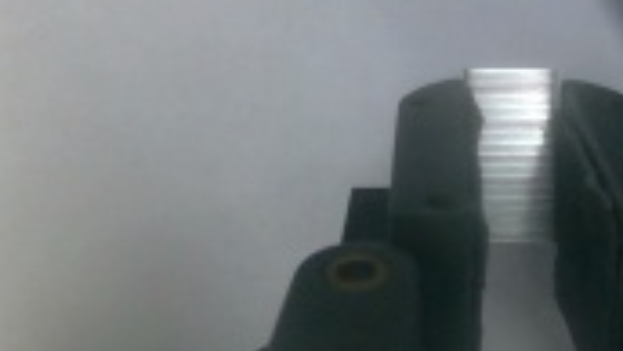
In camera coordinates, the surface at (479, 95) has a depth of 91 mm.
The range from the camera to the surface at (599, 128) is 83 mm.
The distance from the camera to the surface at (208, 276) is 133 mm.
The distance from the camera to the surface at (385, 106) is 133 mm.
